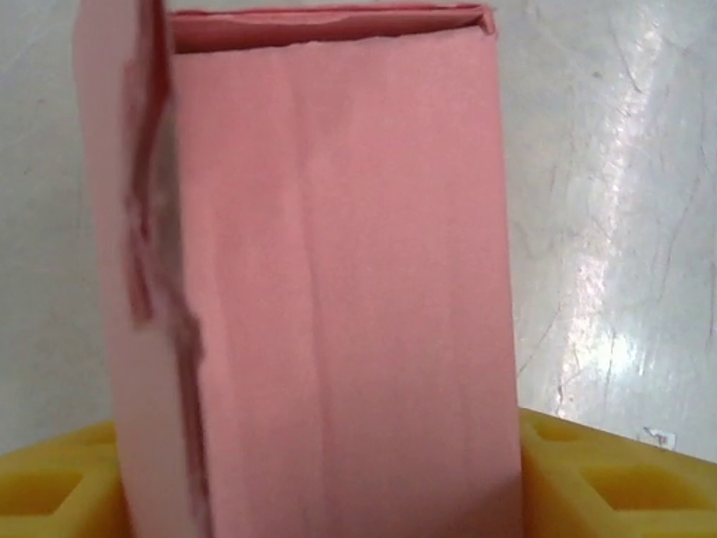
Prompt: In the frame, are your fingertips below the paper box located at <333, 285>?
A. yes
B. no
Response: A.

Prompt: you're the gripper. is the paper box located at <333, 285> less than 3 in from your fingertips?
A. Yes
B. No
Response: A.

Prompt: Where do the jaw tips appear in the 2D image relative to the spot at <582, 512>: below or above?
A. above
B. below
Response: A.

